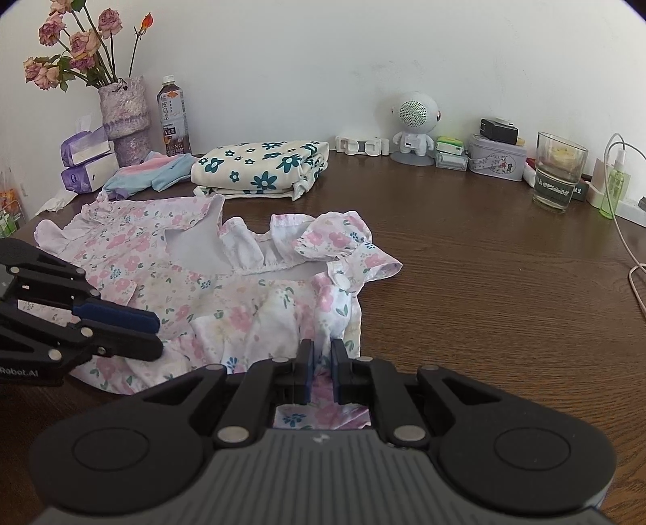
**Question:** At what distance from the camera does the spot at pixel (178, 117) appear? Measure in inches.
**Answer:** 22.2 inches.

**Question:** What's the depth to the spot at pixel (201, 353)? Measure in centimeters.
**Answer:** 16.8 centimeters.

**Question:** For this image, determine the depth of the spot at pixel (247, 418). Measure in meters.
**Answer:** 0.062 meters.

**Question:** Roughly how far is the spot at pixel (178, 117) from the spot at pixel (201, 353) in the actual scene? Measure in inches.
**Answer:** 24.4 inches.

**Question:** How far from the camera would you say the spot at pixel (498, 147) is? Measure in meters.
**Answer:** 0.422 meters.

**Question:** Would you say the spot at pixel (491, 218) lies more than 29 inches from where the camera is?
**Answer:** No.

